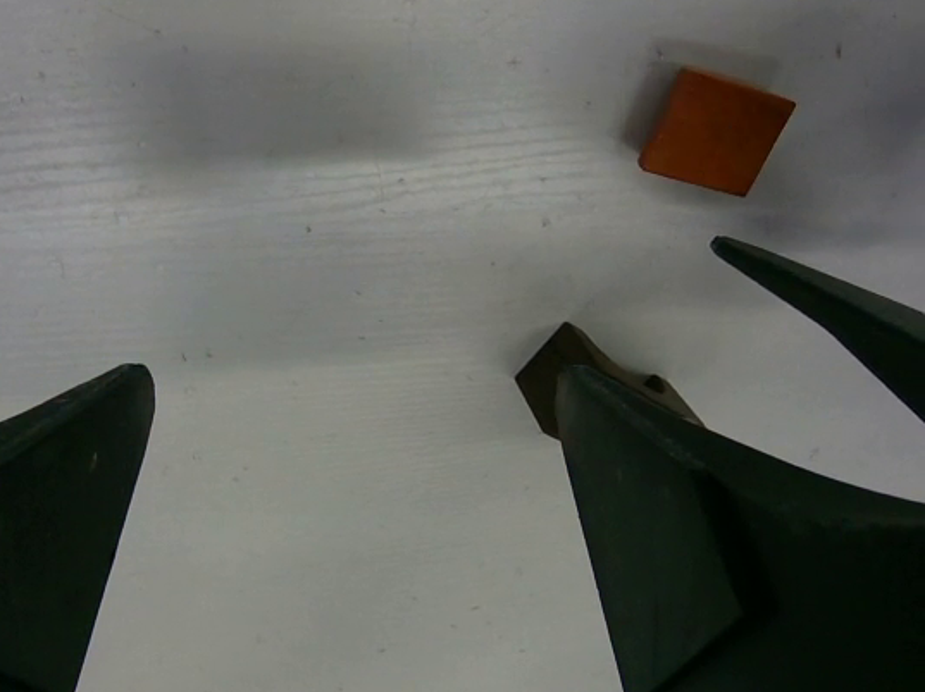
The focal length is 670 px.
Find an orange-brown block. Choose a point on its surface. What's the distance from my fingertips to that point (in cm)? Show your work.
Where the fingertips would meet: at (347, 410), depth ≈ 14.8 cm
Orange-brown block: at (720, 129), depth ≈ 20.2 cm
Ahead = object depth − fingertip depth = 20.2 − 14.8 = 5.4 cm
Right of the fingertips ≈ 11.0 cm
Down from the fingertips ≈ -7.6 cm
Straight-line distance = √(ahead² + right² + down²) = √(5.4² + 11.0² + (-7.6)²) = 14.4 cm
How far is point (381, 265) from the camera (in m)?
0.215
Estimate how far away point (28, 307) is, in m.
0.200
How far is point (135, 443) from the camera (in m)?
0.142
